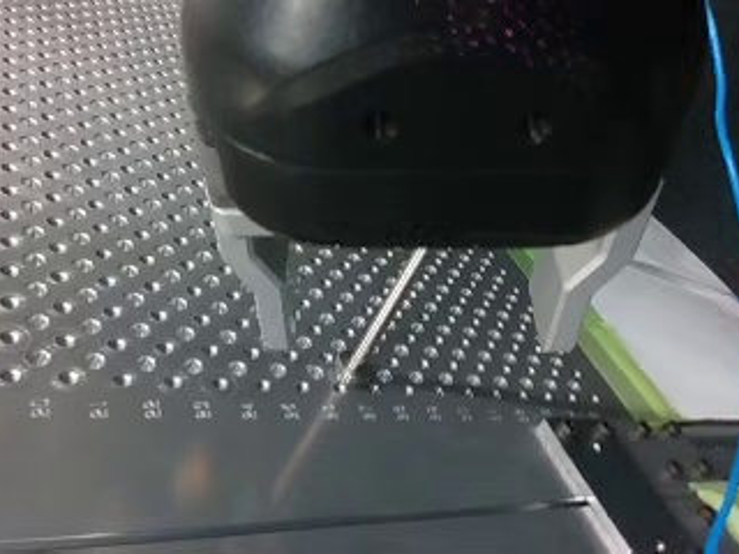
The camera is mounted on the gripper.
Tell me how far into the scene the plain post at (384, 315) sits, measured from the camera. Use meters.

0.320 metres

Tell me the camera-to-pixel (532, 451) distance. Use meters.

0.359 metres

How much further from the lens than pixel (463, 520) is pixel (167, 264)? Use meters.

0.048 metres

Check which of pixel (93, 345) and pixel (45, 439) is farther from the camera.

pixel (93, 345)

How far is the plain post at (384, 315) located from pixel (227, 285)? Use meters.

0.087 metres

